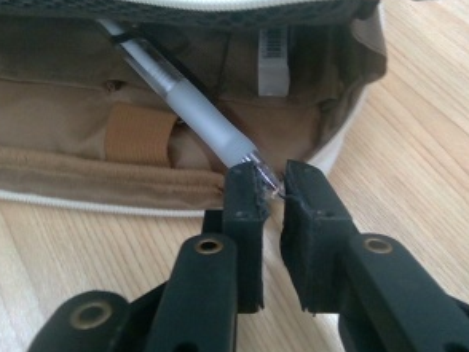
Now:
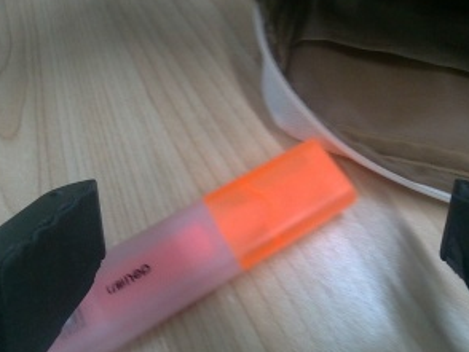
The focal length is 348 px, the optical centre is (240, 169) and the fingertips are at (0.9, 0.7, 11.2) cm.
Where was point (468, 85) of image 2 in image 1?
[8, 88]
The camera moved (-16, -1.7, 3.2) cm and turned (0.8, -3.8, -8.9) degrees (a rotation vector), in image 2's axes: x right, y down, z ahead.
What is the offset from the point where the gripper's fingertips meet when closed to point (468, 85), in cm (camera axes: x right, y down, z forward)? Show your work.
In image 1: (8, 88)
Lens distortion: small
Without the rotation = (8, 88) rotated by (-0.8, 3.8, 8.9) degrees = (55, 64)
Parallax in x = 55 - 468 = -413 px
Pixels from centre = 55 - 240 = -185 px
Depth = (focal length * move right - pixels from centre * move ahead) / parallax = (348 * (-16) - (-185) * 3.2) / (-413) = (-5568 - (-592)) / (-413) = -4976 / (-413) = 12.0 cm
Right of the camera = (x - centre x) * depth / focal length = (468 - 240) * 12.0 / 348 = 7.9 cm
Down from the camera = (y - centre y) * depth / focal length = (85 - 169) * 12.0 / 348 = -2.9 cm
From the fingertips = (right, down, depth) - fingertips = (7.9, -2.9, 12.0) - (0.9, 0.7, 11.2) = (7.0, -3.6, 0.8) cm
Between the fingers? no
